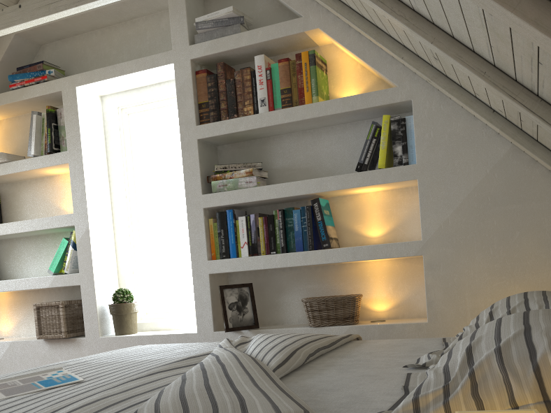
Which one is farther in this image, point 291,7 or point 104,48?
point 104,48

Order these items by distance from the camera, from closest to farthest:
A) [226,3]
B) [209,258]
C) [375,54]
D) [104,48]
[375,54] < [209,258] < [226,3] < [104,48]

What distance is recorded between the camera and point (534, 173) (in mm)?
2460

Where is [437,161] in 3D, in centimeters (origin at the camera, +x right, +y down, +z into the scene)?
(67, -18, 261)

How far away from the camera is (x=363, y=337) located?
2672mm

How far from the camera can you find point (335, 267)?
2.96 metres

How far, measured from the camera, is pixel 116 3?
10.8ft

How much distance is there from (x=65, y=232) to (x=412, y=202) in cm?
201

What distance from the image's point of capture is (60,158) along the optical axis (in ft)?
11.1

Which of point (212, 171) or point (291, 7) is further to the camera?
point (212, 171)

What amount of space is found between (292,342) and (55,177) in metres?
2.38

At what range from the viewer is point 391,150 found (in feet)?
9.29

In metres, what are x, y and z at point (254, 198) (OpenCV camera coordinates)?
(-0.10, -0.03, 2.93)

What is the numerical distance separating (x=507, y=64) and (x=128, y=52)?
2521 mm

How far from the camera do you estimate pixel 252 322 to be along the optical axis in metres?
2.92

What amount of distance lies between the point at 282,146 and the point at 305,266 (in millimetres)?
602

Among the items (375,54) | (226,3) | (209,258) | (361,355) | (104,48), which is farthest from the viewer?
(104,48)

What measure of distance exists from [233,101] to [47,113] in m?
1.08

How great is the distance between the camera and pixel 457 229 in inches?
101

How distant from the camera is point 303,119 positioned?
113 inches

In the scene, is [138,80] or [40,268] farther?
[40,268]

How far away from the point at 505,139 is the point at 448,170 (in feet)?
0.80

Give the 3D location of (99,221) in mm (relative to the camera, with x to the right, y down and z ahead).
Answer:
(-955, 83, 3383)
